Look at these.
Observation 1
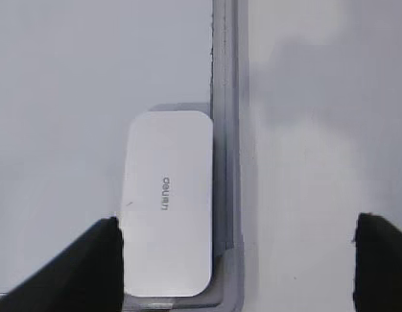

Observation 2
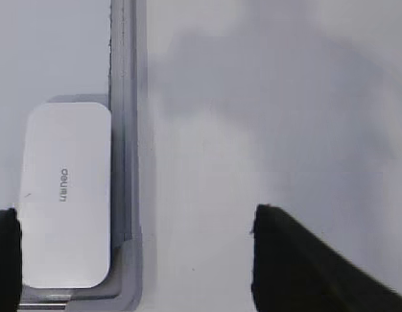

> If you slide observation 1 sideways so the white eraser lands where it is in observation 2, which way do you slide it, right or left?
left
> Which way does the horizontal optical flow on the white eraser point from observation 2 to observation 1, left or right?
right
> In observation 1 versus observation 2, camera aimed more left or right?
left
